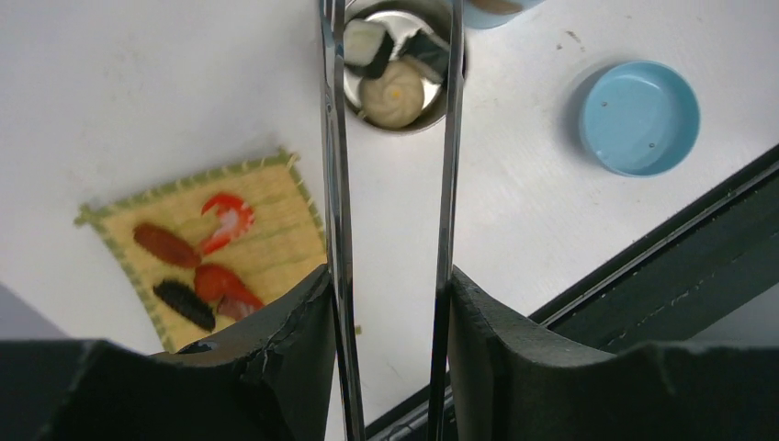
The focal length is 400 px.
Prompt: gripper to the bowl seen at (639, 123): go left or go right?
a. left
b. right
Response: b

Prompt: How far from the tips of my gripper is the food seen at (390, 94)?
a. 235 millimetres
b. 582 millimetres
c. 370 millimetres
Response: a

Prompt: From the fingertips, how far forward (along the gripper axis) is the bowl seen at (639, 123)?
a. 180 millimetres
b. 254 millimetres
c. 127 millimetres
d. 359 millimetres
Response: b

